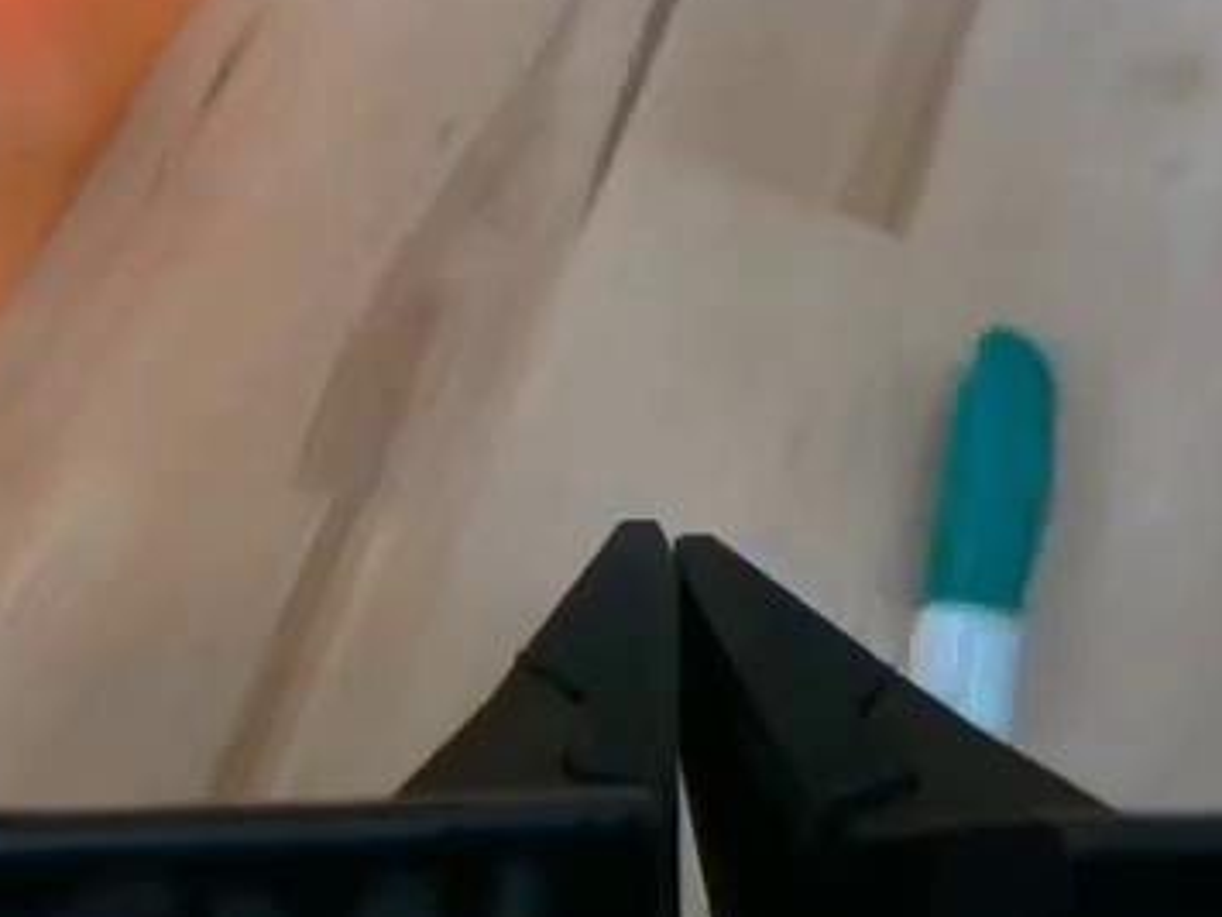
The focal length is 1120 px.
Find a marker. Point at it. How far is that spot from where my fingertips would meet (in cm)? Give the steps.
Where the fingertips would meet: at (686, 579), depth ≈ 11.0 cm
Marker: at (997, 472), depth ≈ 14.1 cm
Forward = object depth - fingertip depth = 14.1 - 11.0 = 3.1 cm
Right of the fingertips ≈ 4.2 cm
Down from the fingertips ≈ -0.8 cm
Total distance = sqrt(forward^2 + right^2 + down^2) = sqrt(3.1^2 + 4.2^2 + (-0.8)^2) = 5.3 cm
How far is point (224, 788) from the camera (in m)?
0.130
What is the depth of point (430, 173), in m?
0.156
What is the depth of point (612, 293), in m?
0.153
